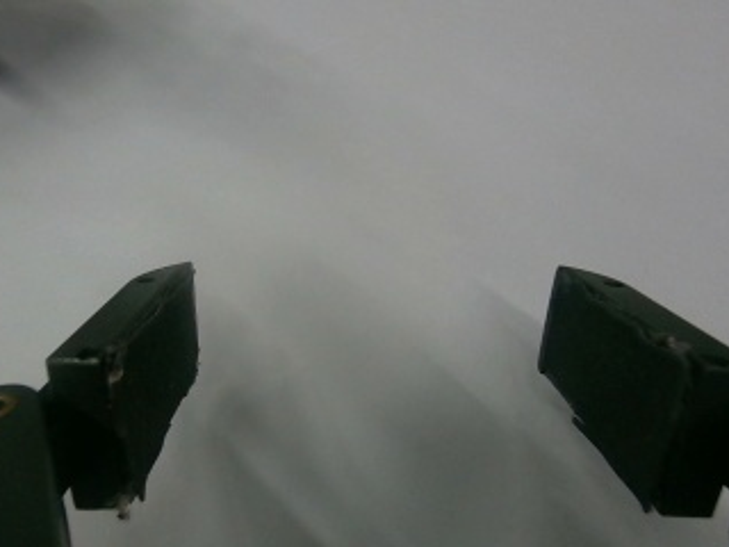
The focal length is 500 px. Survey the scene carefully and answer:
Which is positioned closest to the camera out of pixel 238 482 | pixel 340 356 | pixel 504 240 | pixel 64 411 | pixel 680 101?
pixel 64 411

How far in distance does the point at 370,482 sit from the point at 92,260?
92 mm

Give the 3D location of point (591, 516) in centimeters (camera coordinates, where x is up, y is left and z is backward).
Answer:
(-5.3, -4.9, -11.2)

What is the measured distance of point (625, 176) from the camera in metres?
0.182

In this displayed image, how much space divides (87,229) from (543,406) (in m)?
0.130

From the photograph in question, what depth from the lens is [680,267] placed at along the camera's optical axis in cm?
16.0

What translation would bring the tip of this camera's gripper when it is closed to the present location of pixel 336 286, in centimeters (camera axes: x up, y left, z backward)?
(0.3, 0.7, -2.4)

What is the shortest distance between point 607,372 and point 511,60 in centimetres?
17.2

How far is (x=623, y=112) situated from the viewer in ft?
0.674

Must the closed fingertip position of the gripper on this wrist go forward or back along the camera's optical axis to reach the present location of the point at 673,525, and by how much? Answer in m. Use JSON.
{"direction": "back", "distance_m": 0.020}

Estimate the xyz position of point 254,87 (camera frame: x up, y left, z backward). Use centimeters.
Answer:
(6.9, 4.2, -18.2)

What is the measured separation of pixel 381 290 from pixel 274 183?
0.164 feet

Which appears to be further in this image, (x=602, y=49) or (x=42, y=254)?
(x=602, y=49)

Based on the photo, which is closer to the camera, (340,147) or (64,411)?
(64,411)

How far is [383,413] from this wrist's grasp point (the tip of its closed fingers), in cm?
2.8

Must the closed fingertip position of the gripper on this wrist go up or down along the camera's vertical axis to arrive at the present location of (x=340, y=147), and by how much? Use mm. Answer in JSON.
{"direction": "up", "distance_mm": 50}

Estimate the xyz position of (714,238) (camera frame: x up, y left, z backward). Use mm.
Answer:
(11, -113, -170)

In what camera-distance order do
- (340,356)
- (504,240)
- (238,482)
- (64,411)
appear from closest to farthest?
1. (64,411)
2. (238,482)
3. (340,356)
4. (504,240)

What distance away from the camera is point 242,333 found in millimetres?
124

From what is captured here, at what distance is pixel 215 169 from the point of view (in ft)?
0.508

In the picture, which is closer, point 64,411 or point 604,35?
point 64,411

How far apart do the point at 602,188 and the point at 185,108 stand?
0.481 ft

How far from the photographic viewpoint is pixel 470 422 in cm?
12.0

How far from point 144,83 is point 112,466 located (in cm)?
15.1

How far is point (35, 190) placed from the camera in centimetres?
13.8

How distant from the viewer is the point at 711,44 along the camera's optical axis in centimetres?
24.9

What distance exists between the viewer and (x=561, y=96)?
0.206 metres
